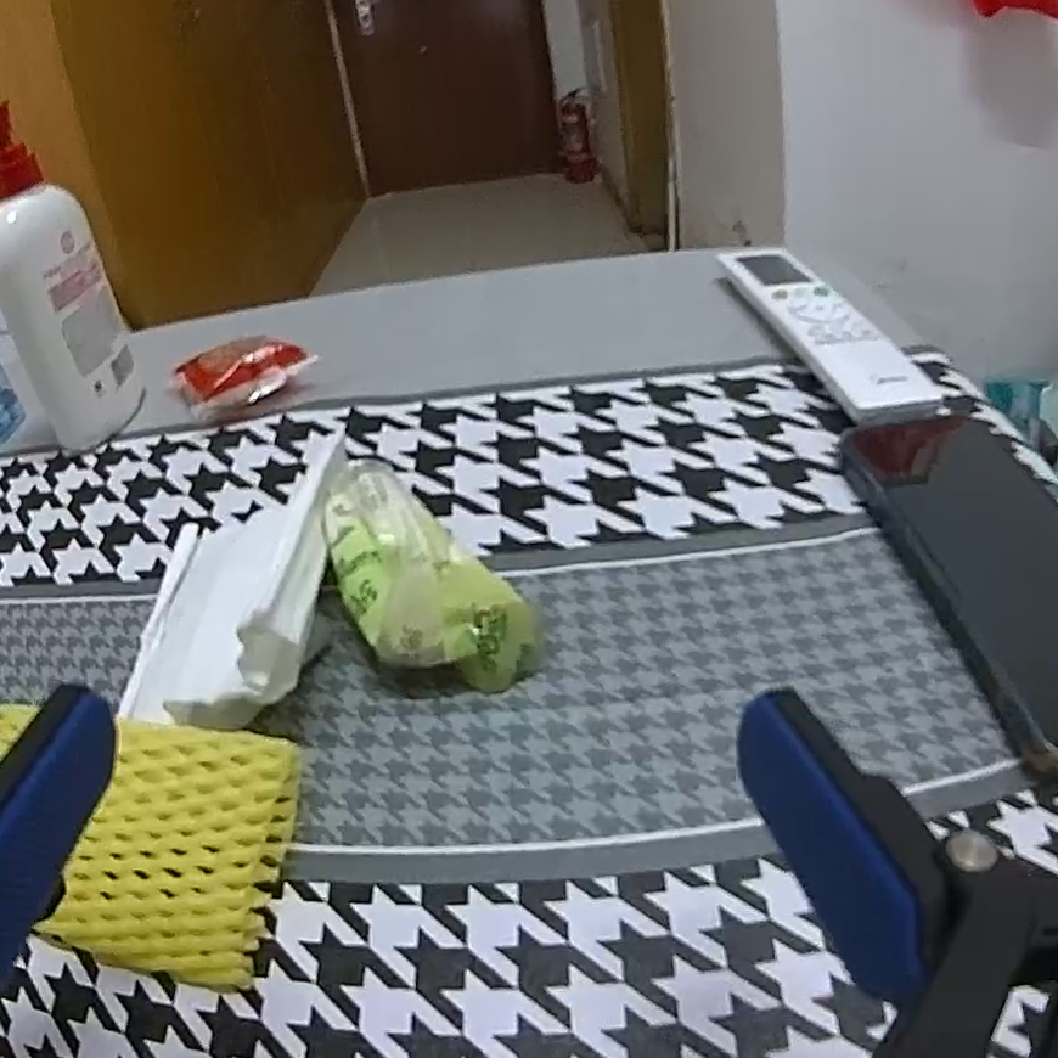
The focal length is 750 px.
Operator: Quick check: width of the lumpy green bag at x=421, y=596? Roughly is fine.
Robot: 4 centimeters
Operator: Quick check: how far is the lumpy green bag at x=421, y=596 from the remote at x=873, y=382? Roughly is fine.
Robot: 22 centimeters
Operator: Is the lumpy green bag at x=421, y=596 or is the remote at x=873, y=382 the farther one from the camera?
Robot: The remote
